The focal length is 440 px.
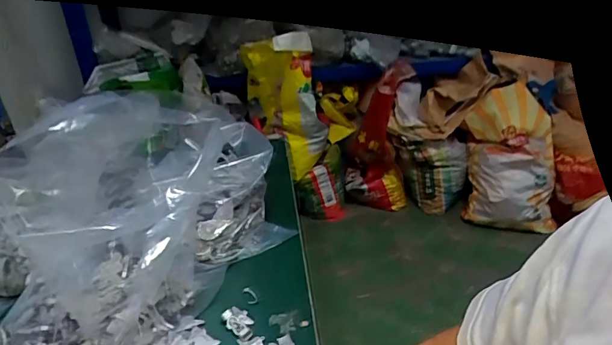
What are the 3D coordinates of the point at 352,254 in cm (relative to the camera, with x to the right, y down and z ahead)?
(17.6, 31.0, 165.5)

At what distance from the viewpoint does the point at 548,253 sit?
0.297 m

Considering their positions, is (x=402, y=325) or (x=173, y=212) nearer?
(x=173, y=212)

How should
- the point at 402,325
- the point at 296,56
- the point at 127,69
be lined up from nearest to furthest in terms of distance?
1. the point at 402,325
2. the point at 296,56
3. the point at 127,69

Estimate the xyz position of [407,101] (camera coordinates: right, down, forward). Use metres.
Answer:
(0.419, -0.294, 1.811)

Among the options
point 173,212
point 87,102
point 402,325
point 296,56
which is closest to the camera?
point 87,102

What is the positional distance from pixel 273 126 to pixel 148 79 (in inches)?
19.44

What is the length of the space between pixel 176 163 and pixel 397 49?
1295 mm

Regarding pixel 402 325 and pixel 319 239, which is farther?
pixel 319 239

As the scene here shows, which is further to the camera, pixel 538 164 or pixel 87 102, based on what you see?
pixel 538 164

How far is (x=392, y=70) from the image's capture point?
1638mm

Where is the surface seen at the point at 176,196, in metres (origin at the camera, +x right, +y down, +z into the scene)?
(-0.137, 0.026, 0.466)

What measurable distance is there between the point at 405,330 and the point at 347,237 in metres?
0.460

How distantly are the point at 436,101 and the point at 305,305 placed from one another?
1.366 m

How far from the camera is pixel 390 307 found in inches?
57.02

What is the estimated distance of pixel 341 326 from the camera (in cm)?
138.2

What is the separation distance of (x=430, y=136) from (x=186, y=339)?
1.473 metres

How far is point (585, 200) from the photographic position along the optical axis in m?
1.617

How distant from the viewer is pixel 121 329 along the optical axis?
19.23 inches

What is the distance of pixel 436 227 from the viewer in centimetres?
178.5

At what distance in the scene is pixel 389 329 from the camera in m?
1.372

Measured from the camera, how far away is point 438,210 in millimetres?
1873

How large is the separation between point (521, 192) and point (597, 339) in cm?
159.8
